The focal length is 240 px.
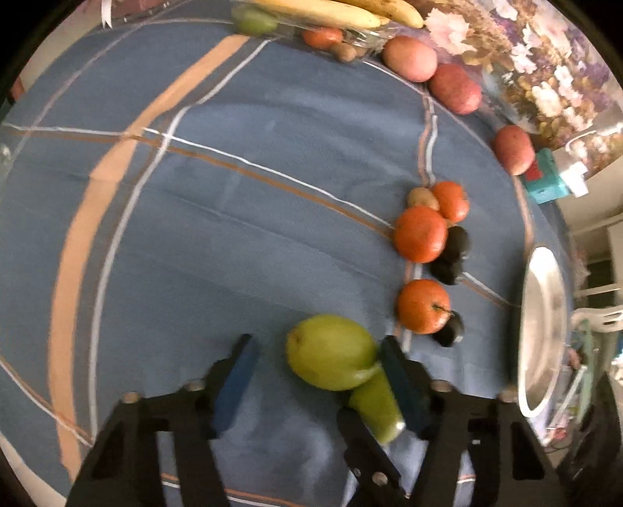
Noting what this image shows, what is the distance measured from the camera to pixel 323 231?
0.144m

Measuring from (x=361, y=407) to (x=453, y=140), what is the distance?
27.6 cm

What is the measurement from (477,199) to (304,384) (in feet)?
0.795

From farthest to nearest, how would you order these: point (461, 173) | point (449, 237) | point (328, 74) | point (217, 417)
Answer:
point (461, 173) > point (328, 74) > point (449, 237) > point (217, 417)

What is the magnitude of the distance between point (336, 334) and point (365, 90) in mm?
224

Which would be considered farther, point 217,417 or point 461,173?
point 461,173

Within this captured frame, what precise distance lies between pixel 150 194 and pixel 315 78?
0.173m

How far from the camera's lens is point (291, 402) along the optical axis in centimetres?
12.2

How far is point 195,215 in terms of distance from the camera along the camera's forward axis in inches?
4.80

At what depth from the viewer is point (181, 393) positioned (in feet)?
0.225

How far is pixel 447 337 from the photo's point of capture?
0.148 m

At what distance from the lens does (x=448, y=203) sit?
0.159 m

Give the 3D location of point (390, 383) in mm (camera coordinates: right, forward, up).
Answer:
(34, 95, -49)

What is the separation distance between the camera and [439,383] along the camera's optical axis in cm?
7.4

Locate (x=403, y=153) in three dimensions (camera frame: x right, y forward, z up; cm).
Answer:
(7.7, 18.0, 10.4)

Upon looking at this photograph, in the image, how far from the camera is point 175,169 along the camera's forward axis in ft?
0.396

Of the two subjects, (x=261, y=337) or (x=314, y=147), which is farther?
(x=314, y=147)

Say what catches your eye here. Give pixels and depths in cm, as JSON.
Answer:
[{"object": "worktop", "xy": [233, 233], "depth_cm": 12.8}]
